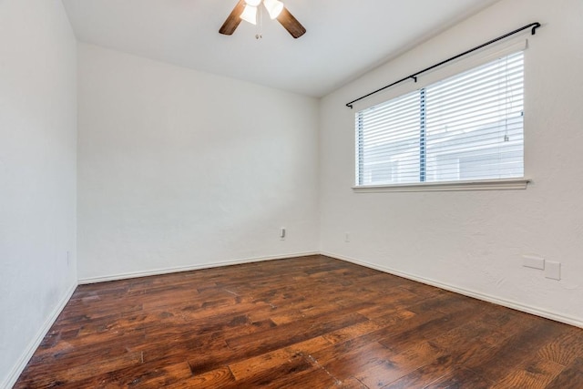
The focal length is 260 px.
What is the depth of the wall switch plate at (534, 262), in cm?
191.9
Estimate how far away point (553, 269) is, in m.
1.83
